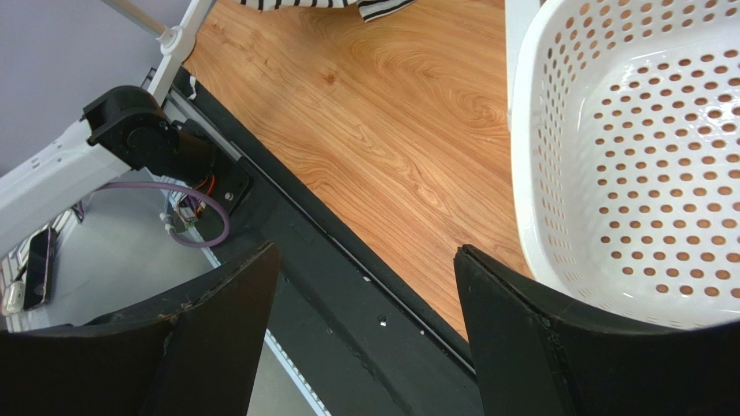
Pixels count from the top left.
The surface at (665,71) is at a depth of 268 millimetres.
In this photo, of the surface at (335,371) and the surface at (502,260), the one closer to the camera is the surface at (502,260).
Between the surface at (626,62) and the surface at (732,263), the lens is nearest to the surface at (732,263).
The distance from the camera to the surface at (560,228) is 252 millimetres.
From where the picture was taken, the surface at (41,277) is about 688 millimetres away.
